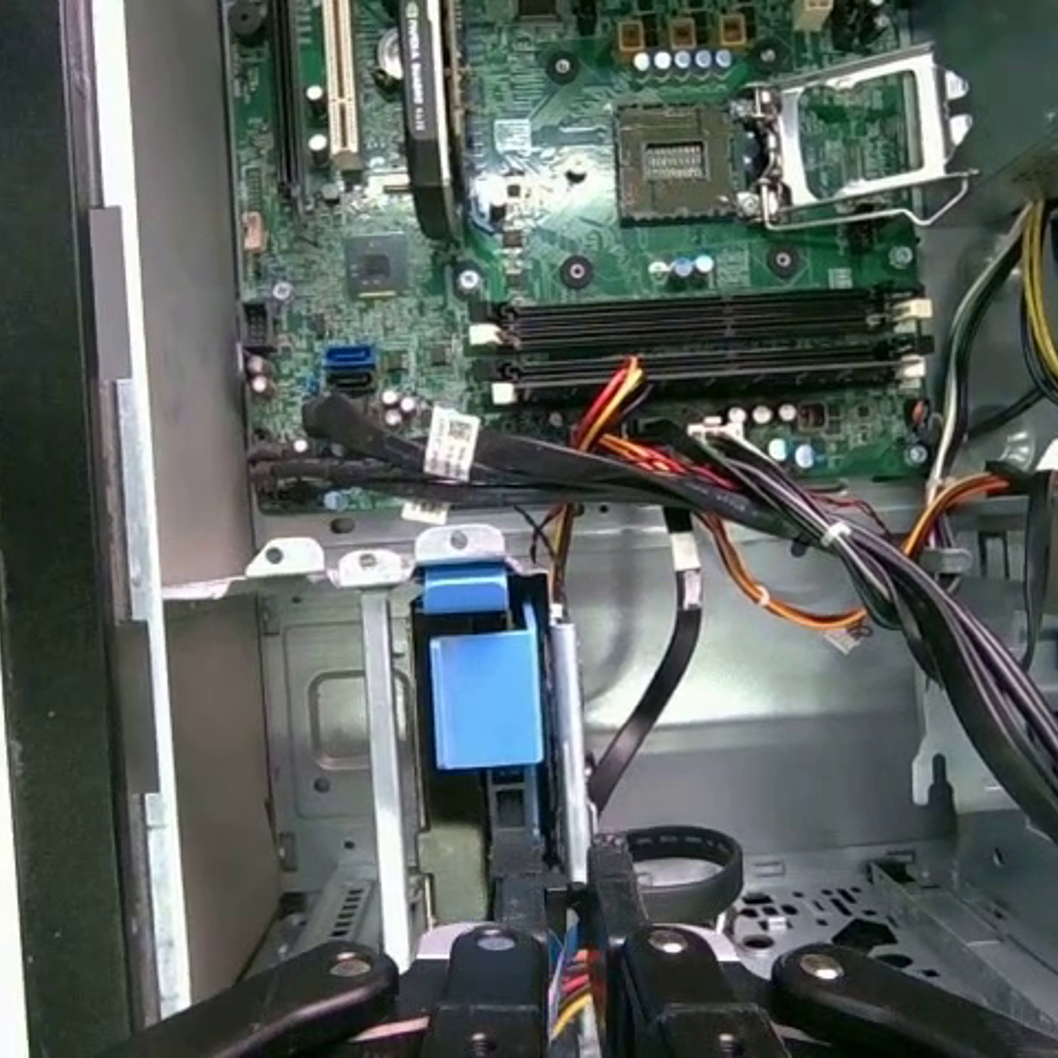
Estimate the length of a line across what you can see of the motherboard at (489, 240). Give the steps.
Actual span ≈ 24.4 cm
Edges: (236, 240), (915, 240)
Span in pixels = 915 - 236 = 679 px
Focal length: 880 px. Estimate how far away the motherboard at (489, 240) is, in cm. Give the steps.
Distance from the camera = focal length × actual span / span in pixels = 880 × 24.4 / 679 = 31.6 cm
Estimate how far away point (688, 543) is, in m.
0.268
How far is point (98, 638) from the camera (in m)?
0.154
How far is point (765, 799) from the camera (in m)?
0.332
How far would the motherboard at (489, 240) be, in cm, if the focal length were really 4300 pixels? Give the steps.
Distance from the camera = focal length × actual span / span in pixels = 4300 × 24.4 / 679 = 154.5 cm
